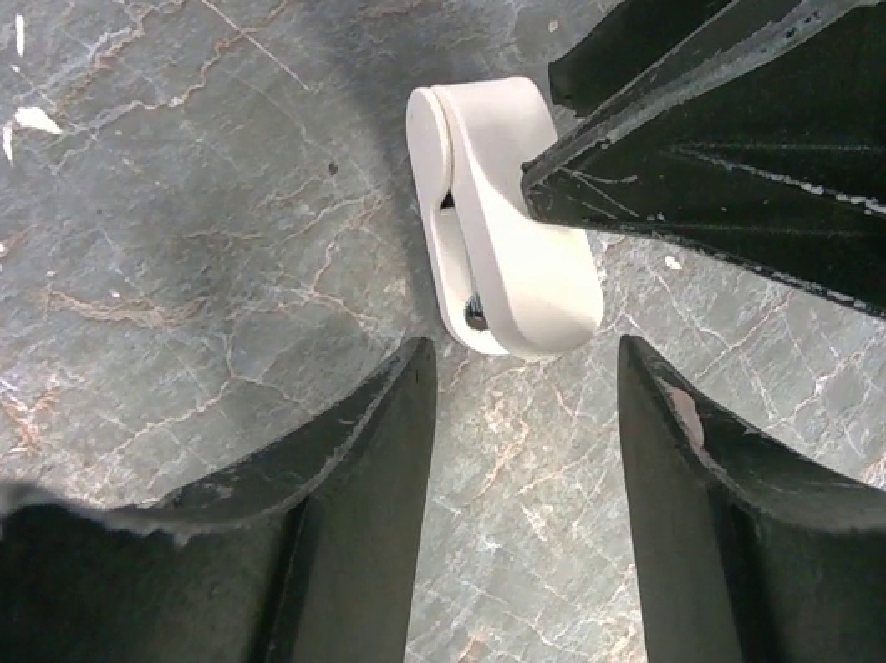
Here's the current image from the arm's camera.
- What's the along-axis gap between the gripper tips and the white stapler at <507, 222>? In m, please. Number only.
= 0.021
